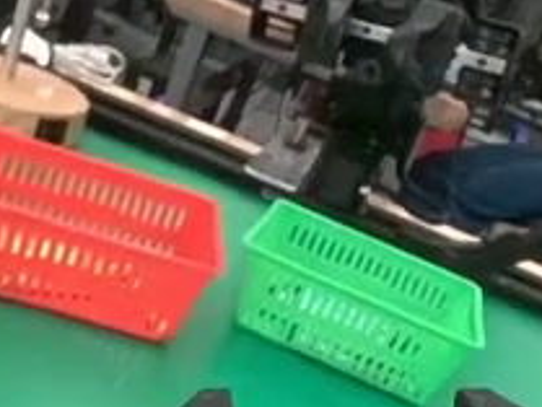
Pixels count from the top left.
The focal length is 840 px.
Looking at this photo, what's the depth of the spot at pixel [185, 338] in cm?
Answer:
About 47.1 cm
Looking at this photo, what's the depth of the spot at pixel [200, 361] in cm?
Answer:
About 45.2 cm
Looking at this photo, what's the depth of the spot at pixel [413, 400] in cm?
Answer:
About 49.5 cm
